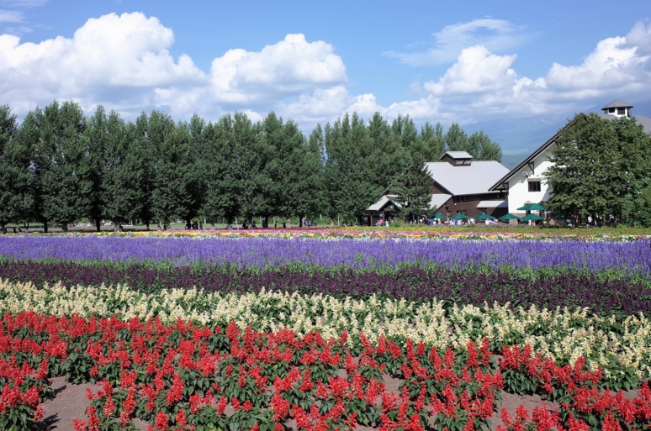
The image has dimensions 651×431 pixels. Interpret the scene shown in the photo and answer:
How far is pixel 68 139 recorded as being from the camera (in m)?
49.4

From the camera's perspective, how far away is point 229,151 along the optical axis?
54561 millimetres

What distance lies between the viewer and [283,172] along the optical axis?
57623mm

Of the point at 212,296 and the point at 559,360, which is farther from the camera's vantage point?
the point at 212,296

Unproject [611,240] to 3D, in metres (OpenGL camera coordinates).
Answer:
(11.33, -0.99, -23.83)

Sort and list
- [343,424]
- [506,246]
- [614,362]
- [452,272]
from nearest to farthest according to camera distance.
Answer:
[343,424] < [614,362] < [452,272] < [506,246]

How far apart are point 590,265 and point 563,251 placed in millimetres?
1734

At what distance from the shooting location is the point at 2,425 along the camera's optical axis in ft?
21.0

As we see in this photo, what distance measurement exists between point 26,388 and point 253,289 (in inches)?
287

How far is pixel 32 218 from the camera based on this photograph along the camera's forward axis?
50.4m

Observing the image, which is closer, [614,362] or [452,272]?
[614,362]

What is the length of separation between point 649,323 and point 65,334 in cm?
961

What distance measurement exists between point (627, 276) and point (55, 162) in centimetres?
4664

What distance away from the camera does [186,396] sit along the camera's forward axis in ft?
24.6

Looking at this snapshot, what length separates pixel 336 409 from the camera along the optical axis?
6104 millimetres

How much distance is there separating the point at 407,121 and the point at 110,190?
136ft

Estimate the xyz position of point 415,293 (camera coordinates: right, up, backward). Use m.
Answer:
(1.97, -1.72, -13.07)

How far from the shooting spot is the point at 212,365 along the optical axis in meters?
7.49

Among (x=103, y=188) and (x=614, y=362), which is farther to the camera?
(x=103, y=188)

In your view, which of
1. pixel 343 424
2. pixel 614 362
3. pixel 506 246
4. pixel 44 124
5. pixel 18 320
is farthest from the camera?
pixel 44 124

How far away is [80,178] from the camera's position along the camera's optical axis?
49555 mm

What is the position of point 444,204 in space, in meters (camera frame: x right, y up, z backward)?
(11.81, 1.11, -58.87)

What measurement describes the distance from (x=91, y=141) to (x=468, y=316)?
47.6m
